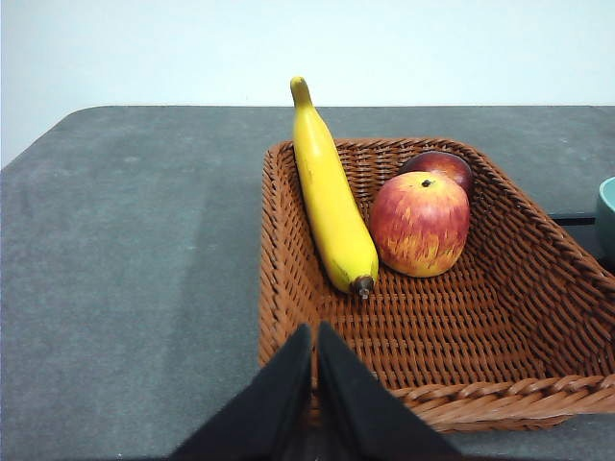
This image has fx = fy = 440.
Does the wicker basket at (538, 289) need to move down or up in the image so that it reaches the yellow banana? up
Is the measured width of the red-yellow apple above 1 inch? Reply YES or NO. YES
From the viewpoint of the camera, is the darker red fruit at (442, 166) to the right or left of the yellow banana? right
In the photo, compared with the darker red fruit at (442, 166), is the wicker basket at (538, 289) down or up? down
